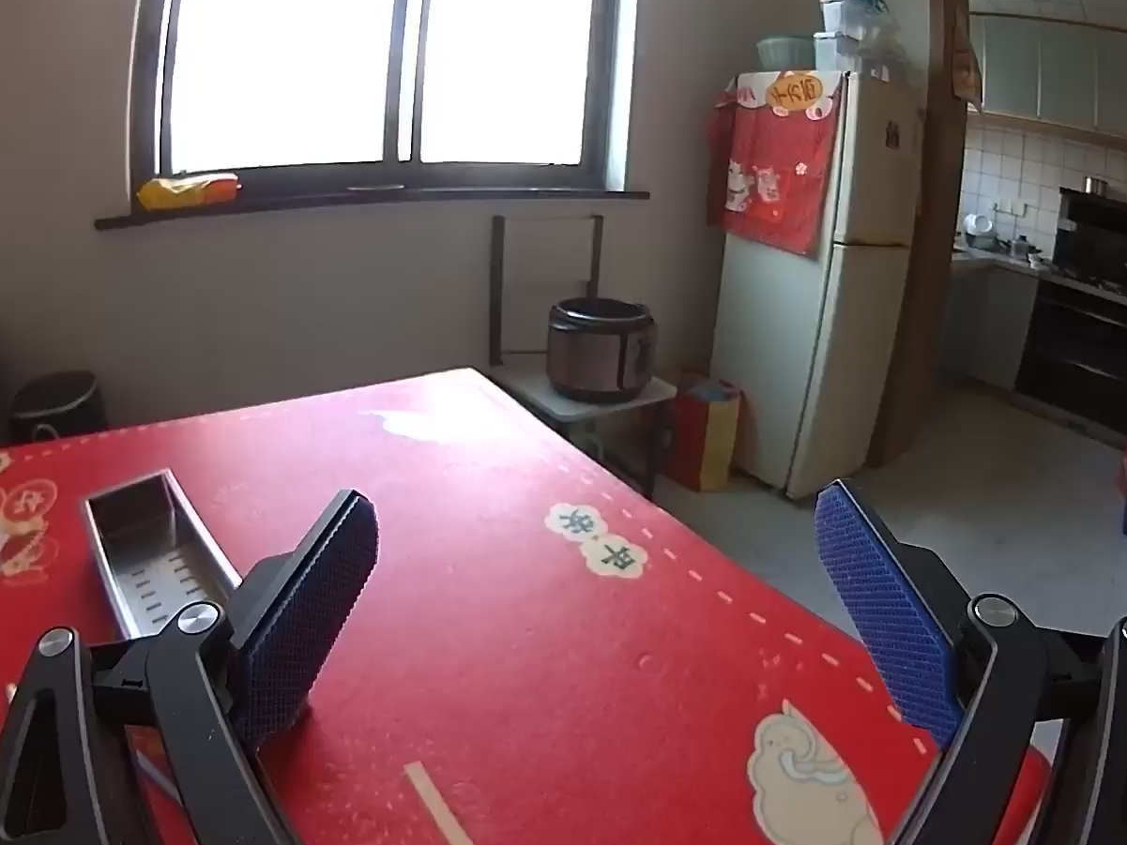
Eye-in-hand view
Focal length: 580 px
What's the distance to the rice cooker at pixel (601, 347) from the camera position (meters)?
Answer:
1.383 meters
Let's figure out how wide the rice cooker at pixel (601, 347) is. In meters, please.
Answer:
0.263 meters
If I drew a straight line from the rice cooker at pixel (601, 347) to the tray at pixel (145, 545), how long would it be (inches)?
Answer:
43.6 inches
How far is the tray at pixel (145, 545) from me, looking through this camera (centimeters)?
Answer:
36.4 centimeters
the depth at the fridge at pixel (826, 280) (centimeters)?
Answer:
159.5 centimeters
